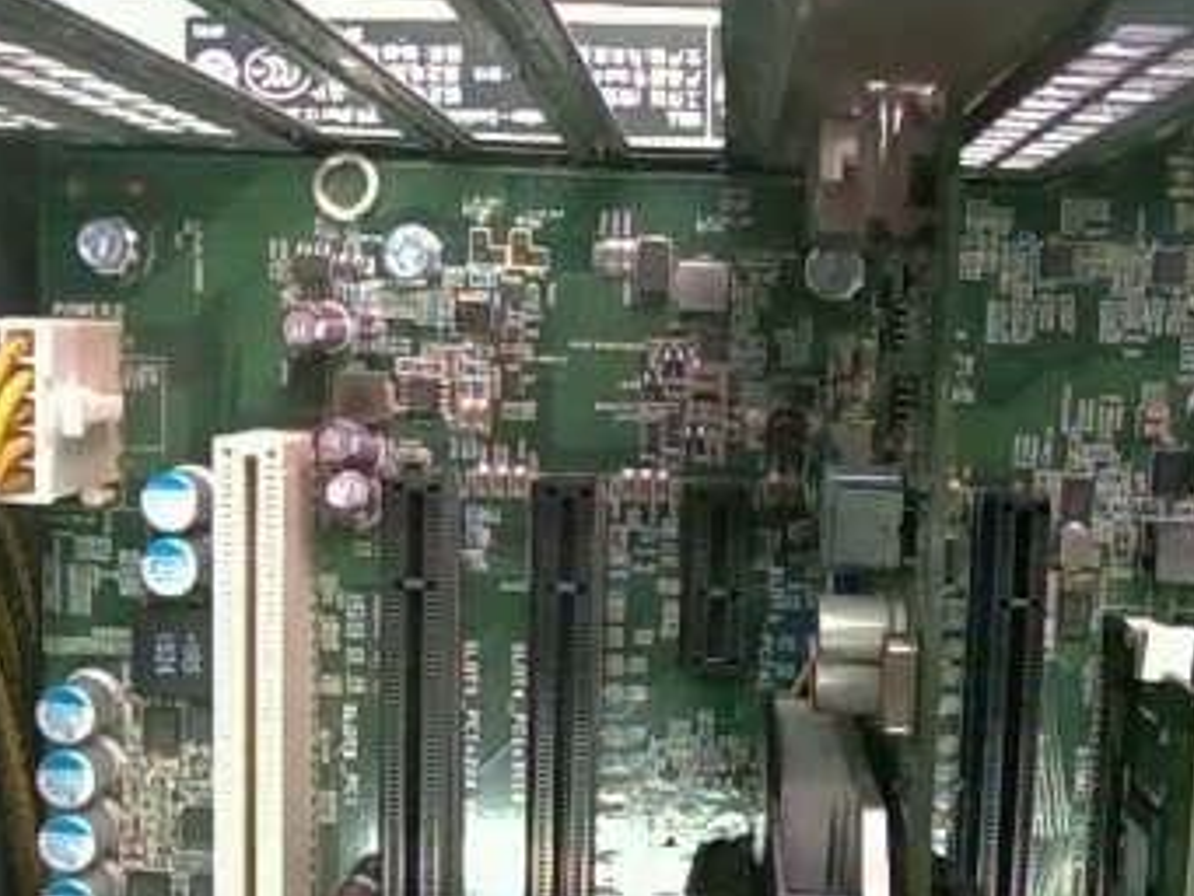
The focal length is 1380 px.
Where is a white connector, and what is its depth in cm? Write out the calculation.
Location: (260, 470)
Edges: (215, 749), (309, 749)
Size in the image = 309 − 215 = 94 px
Real size ≈ 1.2 cm
Distance = focal length × real size ÷ size in the image = 1380 × 1.2 ÷ 94 = 17.6 cm
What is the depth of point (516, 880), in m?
0.197
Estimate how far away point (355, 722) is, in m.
0.195
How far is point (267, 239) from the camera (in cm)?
18.9
